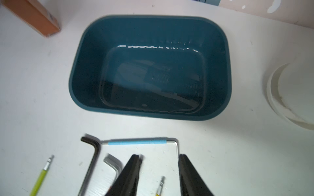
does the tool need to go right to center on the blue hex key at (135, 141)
no
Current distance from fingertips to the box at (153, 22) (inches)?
That's about 8.6 inches.
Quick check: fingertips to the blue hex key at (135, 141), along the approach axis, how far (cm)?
About 8.7 centimeters, forward only.
